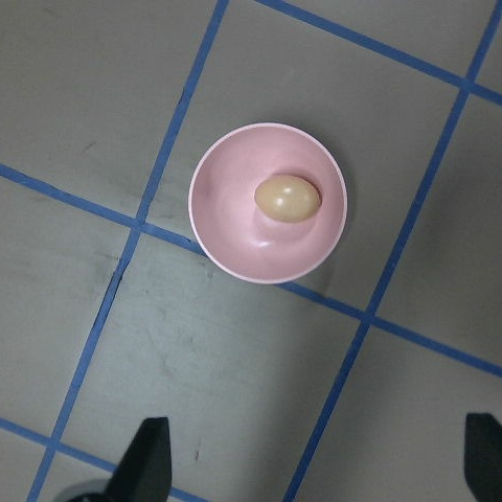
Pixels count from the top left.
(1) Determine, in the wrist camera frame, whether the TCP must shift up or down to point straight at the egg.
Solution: up
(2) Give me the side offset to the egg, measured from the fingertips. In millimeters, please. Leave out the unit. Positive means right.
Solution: -3
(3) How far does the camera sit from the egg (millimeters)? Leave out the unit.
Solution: 430
